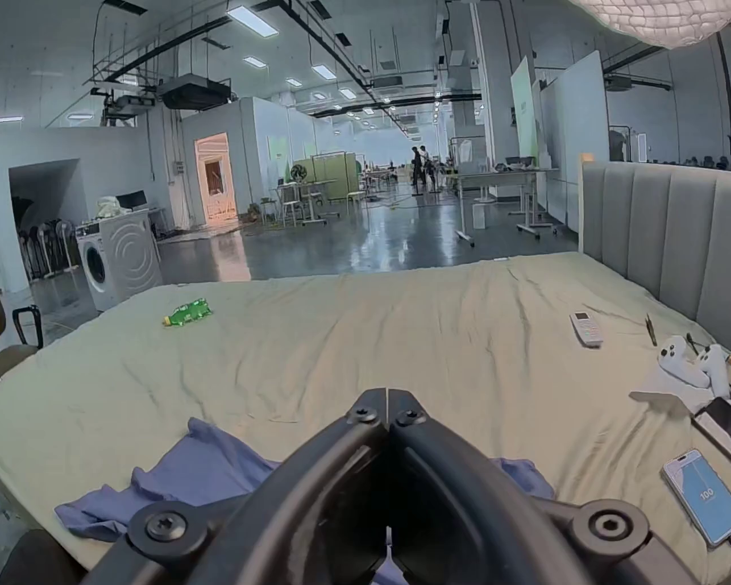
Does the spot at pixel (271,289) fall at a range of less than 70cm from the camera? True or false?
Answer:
false
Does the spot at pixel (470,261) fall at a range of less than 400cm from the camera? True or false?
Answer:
true
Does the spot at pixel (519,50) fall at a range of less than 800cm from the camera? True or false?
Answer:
true
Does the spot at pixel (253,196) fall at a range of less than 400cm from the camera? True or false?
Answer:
false
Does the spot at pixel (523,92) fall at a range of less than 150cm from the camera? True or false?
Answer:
false
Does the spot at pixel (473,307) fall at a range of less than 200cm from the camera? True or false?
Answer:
true
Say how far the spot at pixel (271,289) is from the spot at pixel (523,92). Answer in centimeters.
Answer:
411cm
